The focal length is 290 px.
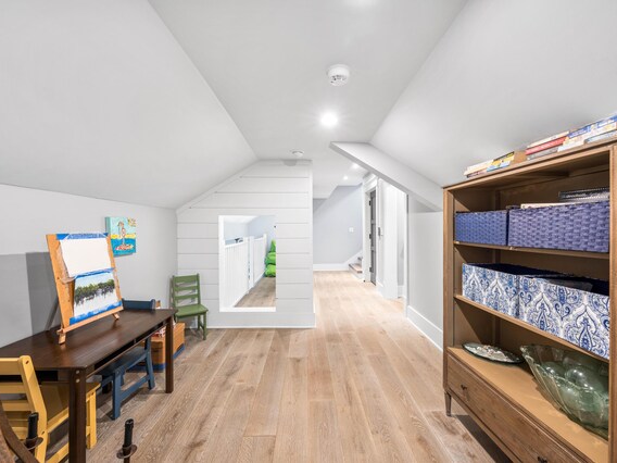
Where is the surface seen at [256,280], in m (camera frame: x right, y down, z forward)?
(-1.18, 1.13, 6.72)

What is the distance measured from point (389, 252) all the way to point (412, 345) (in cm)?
236

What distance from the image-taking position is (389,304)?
5.01m

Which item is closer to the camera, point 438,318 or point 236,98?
point 236,98

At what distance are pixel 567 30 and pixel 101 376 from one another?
10.7ft

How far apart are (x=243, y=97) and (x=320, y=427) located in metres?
2.44

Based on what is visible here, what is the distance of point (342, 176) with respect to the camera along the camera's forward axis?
5962 millimetres

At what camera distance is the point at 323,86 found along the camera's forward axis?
82.0 inches

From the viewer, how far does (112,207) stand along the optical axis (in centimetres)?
262

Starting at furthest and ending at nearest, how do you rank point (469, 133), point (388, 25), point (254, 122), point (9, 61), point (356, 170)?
point (356, 170)
point (254, 122)
point (469, 133)
point (388, 25)
point (9, 61)

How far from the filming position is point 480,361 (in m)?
1.85

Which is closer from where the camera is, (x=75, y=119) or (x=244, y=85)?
(x=75, y=119)

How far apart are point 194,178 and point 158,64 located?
173 cm

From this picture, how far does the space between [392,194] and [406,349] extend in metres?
3.01

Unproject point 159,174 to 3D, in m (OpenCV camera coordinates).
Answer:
(-1.35, -0.52, 2.66)

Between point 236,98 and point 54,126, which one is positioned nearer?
point 54,126

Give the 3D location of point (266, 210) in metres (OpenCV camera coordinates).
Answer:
(-0.56, -0.29, 3.95)

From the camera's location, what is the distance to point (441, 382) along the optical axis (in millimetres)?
2542

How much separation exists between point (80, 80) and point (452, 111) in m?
2.10

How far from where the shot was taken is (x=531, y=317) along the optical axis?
1.47 m

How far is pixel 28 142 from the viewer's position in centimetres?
148

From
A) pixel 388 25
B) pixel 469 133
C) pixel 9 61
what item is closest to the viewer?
pixel 9 61

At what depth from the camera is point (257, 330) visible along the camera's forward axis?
151 inches
